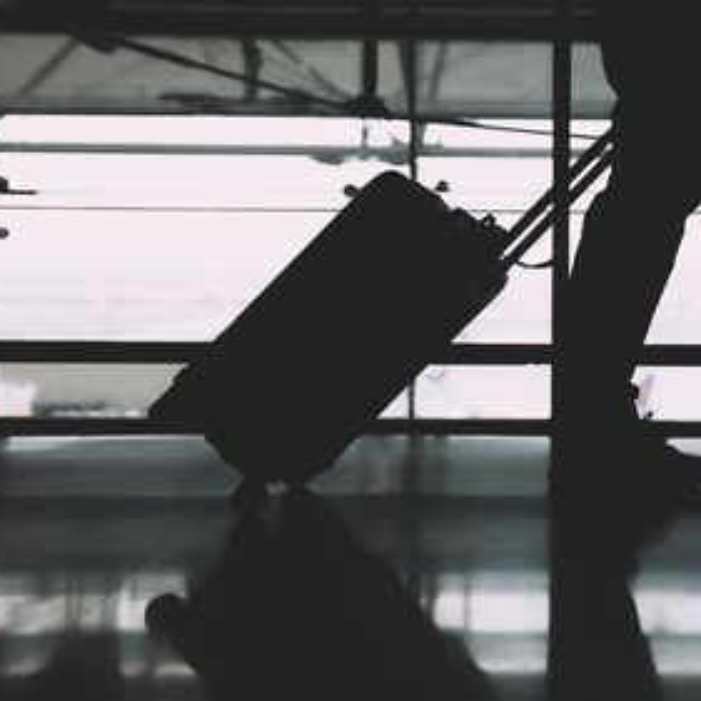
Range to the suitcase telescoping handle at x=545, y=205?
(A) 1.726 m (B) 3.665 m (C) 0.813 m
(B) 3.665 m
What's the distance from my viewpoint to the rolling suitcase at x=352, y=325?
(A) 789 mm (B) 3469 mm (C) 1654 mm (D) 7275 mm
(B) 3469 mm
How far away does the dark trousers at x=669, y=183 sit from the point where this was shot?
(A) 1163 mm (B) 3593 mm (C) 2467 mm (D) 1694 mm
(B) 3593 mm
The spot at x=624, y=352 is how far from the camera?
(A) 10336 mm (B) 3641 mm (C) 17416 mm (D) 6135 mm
(B) 3641 mm
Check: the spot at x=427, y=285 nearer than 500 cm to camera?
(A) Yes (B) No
(A) Yes
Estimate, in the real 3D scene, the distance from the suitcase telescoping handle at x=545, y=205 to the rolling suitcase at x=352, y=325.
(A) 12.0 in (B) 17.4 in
(B) 17.4 in
